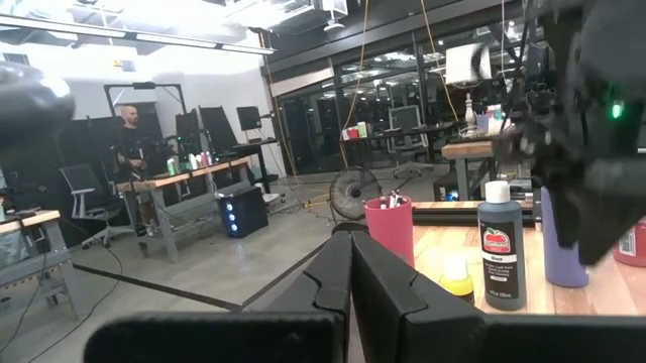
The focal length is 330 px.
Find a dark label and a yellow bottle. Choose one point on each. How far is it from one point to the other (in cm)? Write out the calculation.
Dark label: pixel (497, 233), depth ≈ 39.6 cm
Yellow bottle: pixel (456, 280), depth ≈ 36.5 cm
Offset in the image plane ≈ 7.9 cm
Depth offset = 39.6 − 36.5 = 3.1 cm
Distance = √(offset in the image plane² + depth offset²) = √(7.9² + 3.1²) = 8.5 cm
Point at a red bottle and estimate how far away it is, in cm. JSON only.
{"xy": [627, 253], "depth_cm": 45.6}
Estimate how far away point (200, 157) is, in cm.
350.2
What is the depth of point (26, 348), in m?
2.14
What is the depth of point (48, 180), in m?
3.99
